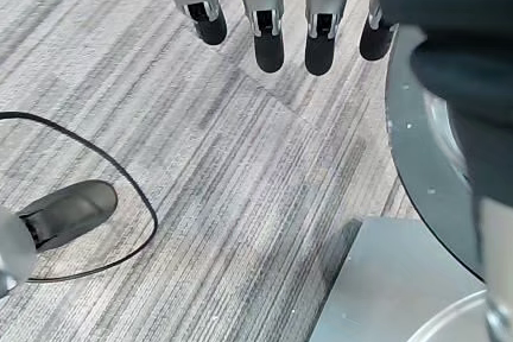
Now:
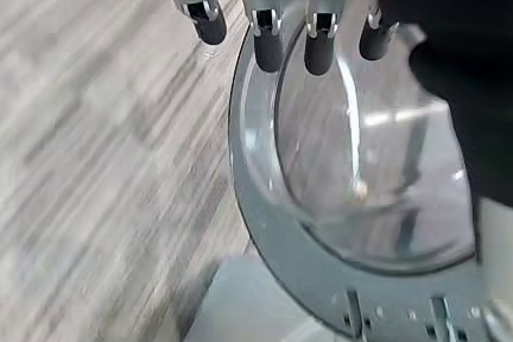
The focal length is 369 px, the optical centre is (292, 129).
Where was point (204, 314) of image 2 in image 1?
[350, 266]
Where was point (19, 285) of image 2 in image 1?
[202, 228]
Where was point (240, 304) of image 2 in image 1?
[387, 265]
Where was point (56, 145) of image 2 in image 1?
[222, 111]
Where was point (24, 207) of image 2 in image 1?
[202, 164]
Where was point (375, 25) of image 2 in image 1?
on the gripper
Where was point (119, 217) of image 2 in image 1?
[273, 176]
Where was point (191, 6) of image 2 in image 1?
on the gripper
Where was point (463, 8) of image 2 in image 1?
on the gripper
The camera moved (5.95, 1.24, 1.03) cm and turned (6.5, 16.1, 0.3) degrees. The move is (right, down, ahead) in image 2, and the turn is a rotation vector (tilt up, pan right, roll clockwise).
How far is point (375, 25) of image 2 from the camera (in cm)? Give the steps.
In image 1: it moves with the camera, so can't triangulate
Depth ≈ 14.0 cm
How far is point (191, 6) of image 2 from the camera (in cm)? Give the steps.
In image 1: it moves with the camera, so can't triangulate
Depth ≈ 13.5 cm
